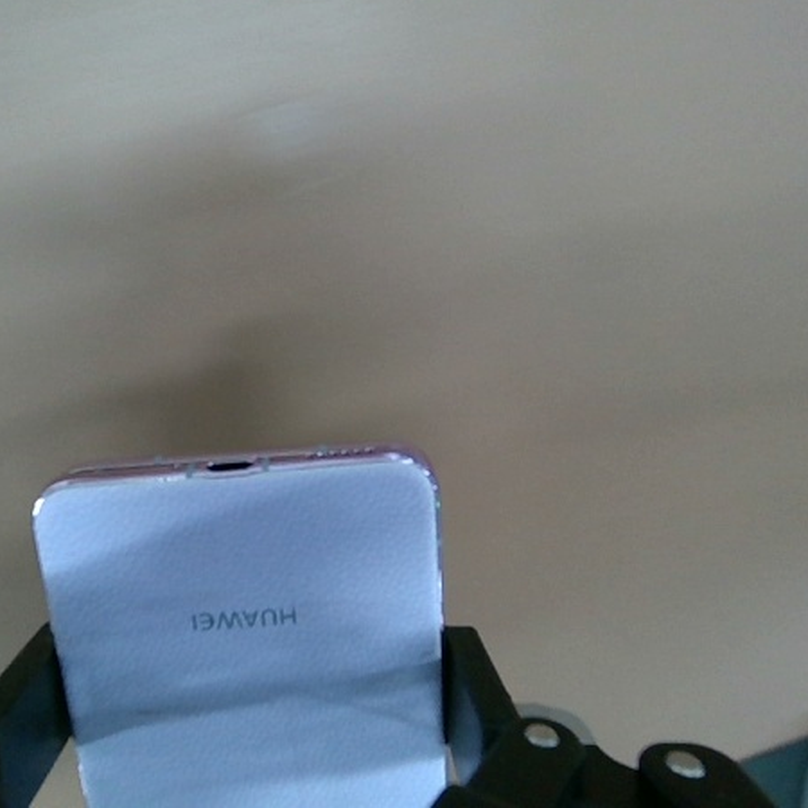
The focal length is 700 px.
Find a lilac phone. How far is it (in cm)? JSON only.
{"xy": [245, 602], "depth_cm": 12.9}
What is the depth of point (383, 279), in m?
0.27
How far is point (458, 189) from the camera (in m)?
0.26
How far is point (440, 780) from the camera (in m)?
0.14
